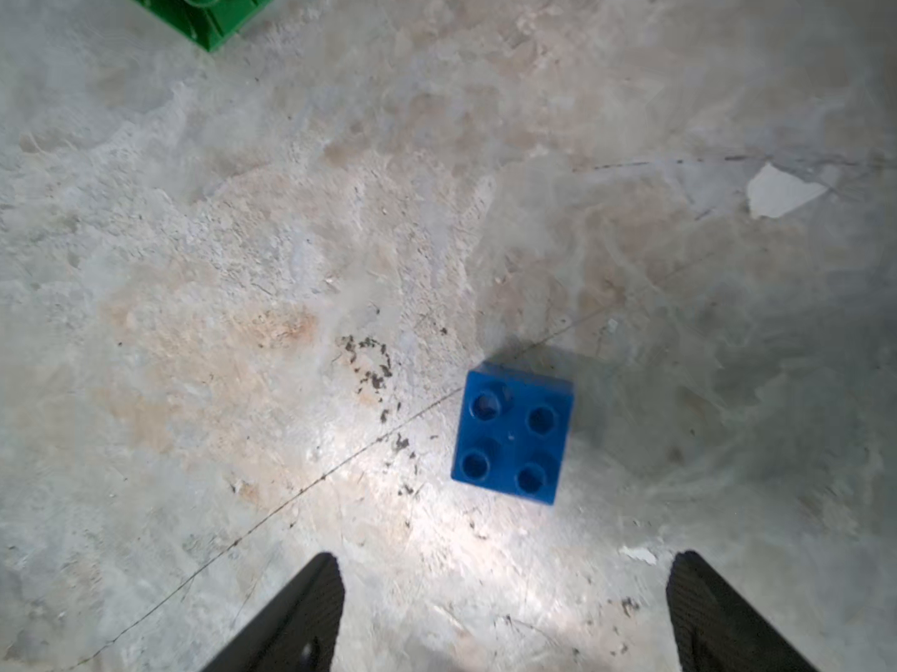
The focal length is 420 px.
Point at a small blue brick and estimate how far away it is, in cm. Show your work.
Position in the image: (515, 412)
Edges: (459, 421), (565, 443)
Span in pixels = √((565 − 459)² + (443 − 421)²) = 108 px
Physical span ≈ 3.1 cm
Depth = focal length × physical span / span in pixels = 420 × 3.1 / 108 = 12.1 cm
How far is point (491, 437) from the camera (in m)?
0.121
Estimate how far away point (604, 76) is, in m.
0.132
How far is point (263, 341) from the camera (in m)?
0.153
